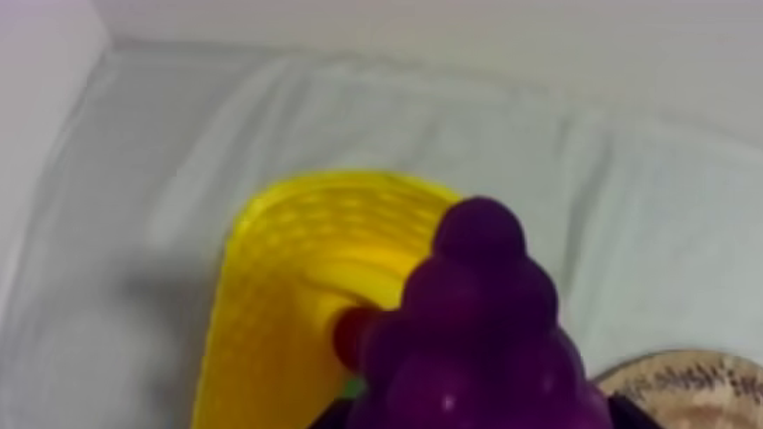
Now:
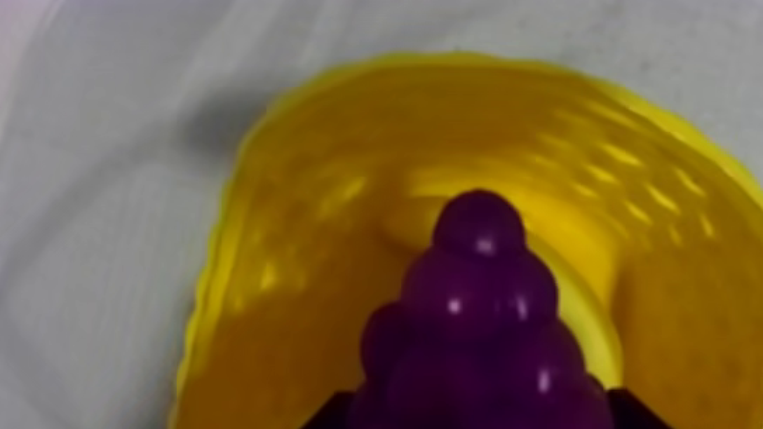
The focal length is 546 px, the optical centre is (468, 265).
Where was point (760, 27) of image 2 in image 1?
[528, 124]
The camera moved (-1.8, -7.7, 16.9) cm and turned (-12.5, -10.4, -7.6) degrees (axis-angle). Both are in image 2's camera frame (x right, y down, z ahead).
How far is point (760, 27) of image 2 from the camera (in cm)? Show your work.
In image 1: (528, 124)
Lens distortion: too large to triangulate
Depth ~ 29.3 cm
